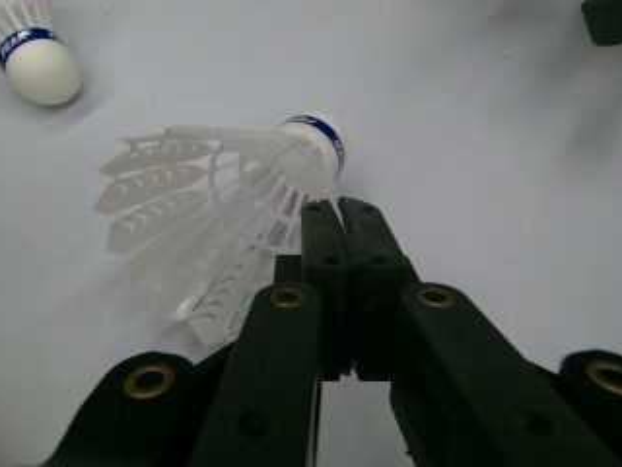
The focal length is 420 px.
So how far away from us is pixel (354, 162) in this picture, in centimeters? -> 16.6cm.
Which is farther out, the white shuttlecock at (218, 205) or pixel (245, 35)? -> Pixel (245, 35).
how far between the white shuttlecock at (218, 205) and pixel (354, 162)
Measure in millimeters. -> 56mm.
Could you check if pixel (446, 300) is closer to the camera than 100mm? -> Yes.
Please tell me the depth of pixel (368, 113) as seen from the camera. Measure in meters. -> 0.180m.
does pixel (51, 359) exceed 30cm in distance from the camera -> No.
